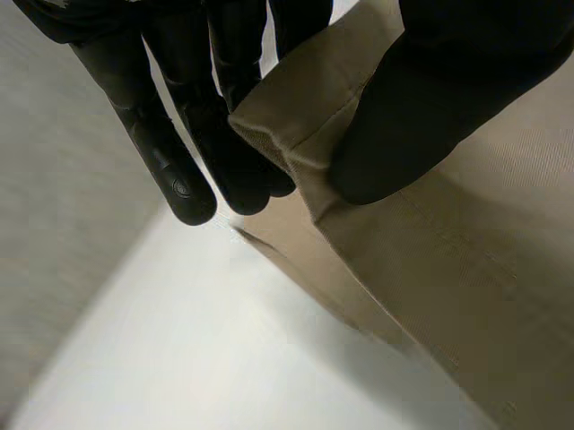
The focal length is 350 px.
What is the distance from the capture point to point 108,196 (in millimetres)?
667

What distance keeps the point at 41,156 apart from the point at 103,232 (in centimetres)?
16.7

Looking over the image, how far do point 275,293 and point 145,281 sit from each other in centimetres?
26.8

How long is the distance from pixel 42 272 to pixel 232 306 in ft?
1.628

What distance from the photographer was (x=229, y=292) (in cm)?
33.2

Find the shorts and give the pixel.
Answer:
[305,117]

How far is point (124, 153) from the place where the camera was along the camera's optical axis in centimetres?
67.1

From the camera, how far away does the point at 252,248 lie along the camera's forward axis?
0.350 meters

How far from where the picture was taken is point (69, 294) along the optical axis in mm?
652

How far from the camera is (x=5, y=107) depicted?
0.563m

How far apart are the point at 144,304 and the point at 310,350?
0.930ft

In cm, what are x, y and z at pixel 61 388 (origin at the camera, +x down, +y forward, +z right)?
(22.9, 46.7, -30.3)

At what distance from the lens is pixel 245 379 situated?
0.843ft

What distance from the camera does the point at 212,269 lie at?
0.378m

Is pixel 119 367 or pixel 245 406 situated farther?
pixel 119 367

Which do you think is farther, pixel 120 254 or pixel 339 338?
pixel 120 254

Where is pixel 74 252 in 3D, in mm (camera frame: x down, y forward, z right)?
(63, 647, -394)

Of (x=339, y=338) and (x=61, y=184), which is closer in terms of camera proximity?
(x=339, y=338)
